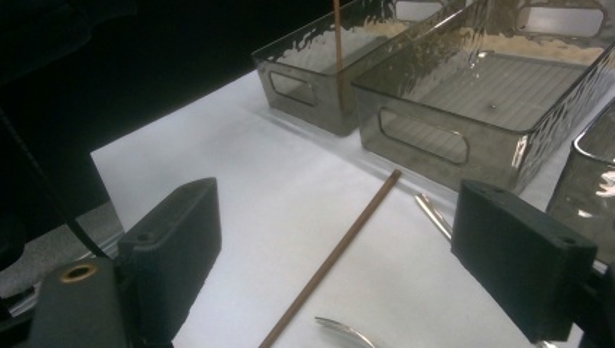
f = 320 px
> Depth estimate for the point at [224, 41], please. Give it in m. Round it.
1.22 metres
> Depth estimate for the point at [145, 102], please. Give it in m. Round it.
1.18 metres
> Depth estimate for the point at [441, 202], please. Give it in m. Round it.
0.26 metres
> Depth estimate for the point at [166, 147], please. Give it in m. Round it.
0.43 metres
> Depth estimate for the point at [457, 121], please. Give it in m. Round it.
0.22 metres
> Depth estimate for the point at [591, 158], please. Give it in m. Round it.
0.17 metres
